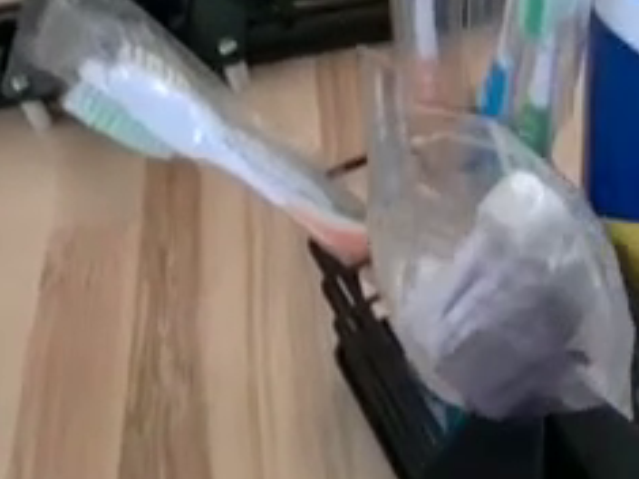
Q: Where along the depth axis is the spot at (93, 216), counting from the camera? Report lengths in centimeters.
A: 43.7
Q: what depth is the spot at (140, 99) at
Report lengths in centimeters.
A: 21.7
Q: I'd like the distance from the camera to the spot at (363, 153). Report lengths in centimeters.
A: 43.1
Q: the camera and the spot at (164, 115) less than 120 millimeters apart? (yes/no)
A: No.
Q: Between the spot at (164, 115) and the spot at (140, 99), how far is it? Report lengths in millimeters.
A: 7
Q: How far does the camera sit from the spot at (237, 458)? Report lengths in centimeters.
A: 33.4
